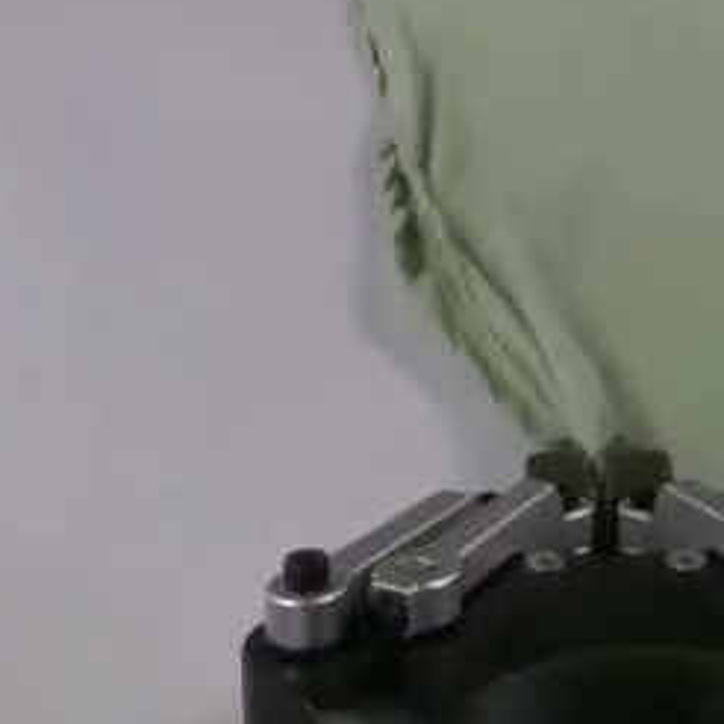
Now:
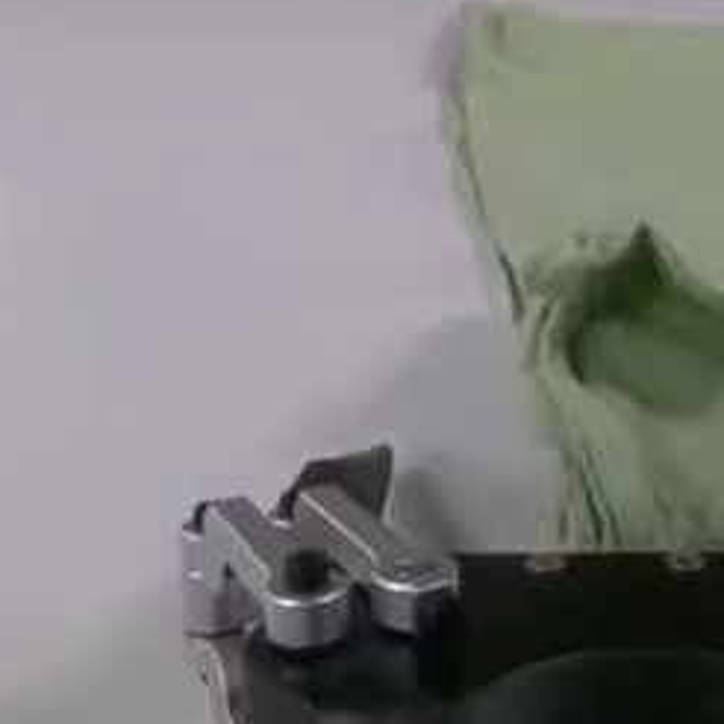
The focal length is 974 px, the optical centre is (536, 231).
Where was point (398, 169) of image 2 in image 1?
[251, 32]
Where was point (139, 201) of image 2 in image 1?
[28, 51]
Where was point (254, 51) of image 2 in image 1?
out of view
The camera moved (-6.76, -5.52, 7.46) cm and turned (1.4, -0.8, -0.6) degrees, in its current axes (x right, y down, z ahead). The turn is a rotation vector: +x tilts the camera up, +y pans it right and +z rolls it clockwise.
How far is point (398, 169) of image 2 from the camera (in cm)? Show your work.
Same point in image 1: (251, 32)
Lens distortion: small
Without the rotation = (251, 32) rotated by (-1.4, 0.8, 0.6) degrees = (269, 55)
Shift in x = 269 - 398 = -129 px
Pixels from centre = 269 - 536 = -267 px
Depth = (focal length * move right - pixels from centre * move ahead) / shift = (974 * (-6.76) - (-267) * 7.46) / (-129) = (-6584.24 - (-1991.82)) / (-129) = -4592.42 / (-129) = 35.6 cm
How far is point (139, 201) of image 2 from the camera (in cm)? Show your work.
Same point in image 1: (28, 51)
Lens distortion: small
Without the rotation = (28, 51) rotated by (-1.4, 0.8, 0.6) degrees = (49, 72)
Shift in y = 72 - 201 = -129 px
Pixels from centre = 72 - 231 = -159 px
Depth = (focal length * move down - pixels from centre * move ahead) / shift = (974 * (-5.52) - (-159) * 7.46) / (-129) = (-5376.48 - (-1186.14)) / (-129) = -4190.34 / (-129) = 32.5 cm
